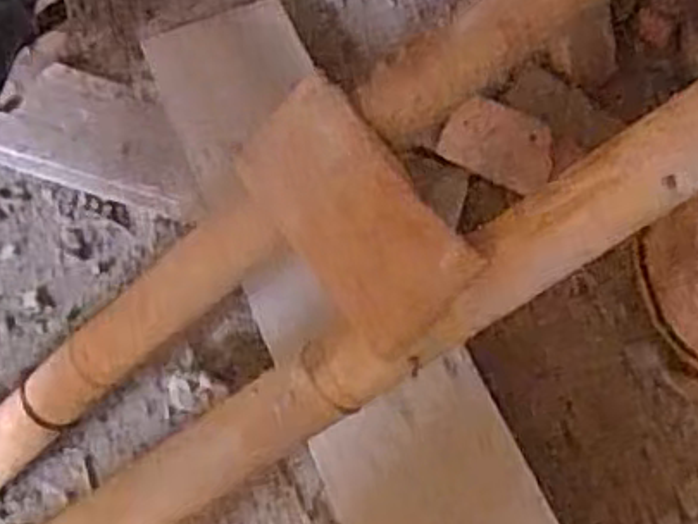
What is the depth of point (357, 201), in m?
0.73
